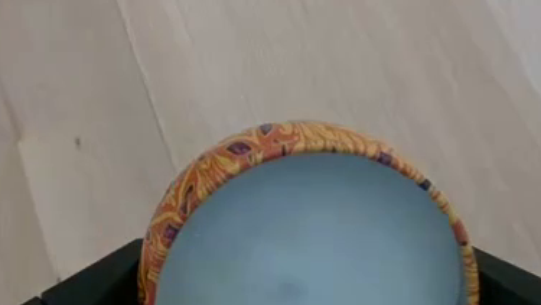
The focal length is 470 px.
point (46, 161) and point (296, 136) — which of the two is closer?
point (296, 136)

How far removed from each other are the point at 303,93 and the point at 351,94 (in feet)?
0.05

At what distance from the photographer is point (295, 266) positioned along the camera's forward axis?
0.08 m

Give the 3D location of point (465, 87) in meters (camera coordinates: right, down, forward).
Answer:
(0.057, -0.019, 0.142)

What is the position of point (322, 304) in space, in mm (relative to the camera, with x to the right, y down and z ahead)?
(9, 28, 84)

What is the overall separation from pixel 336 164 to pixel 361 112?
6.2 cm

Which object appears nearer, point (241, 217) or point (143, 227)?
point (241, 217)

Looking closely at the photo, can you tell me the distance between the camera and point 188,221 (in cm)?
7.9

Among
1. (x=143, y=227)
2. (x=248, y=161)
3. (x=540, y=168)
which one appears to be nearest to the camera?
(x=248, y=161)

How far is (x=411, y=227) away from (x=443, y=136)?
0.203 ft

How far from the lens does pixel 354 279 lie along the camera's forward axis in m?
0.08

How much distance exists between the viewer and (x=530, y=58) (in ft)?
0.47

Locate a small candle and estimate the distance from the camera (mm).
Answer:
[306, 295], 84 mm

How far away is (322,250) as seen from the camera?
0.08 metres

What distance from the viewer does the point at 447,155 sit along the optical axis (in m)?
0.14

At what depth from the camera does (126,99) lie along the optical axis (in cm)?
29.7

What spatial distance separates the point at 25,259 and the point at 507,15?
0.27 metres

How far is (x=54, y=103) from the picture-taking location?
0.969 feet
